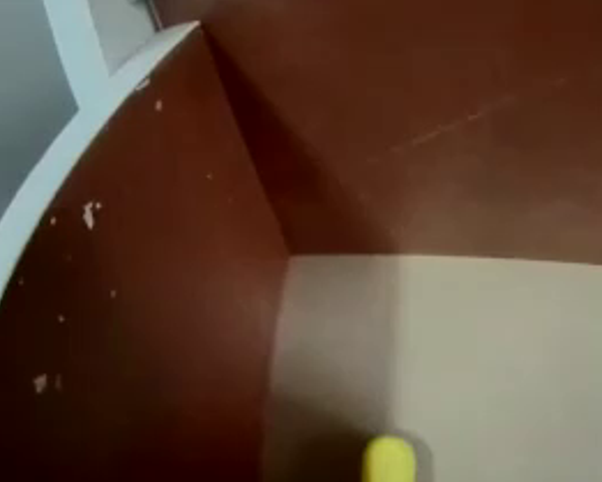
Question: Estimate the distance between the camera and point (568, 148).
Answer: 96 mm

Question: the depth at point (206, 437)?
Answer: 89 mm

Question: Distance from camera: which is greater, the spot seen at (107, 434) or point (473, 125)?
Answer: Point (473, 125)

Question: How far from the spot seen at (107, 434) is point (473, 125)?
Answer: 123 mm

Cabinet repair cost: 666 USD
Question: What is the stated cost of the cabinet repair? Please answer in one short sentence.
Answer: The stated cost of the cabinet repair is 666 USD.

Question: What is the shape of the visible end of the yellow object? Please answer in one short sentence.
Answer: The visible end of the yellow object is rounded.

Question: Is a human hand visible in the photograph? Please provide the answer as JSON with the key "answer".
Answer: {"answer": "no"}

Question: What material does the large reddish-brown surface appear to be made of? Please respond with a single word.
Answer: Wood

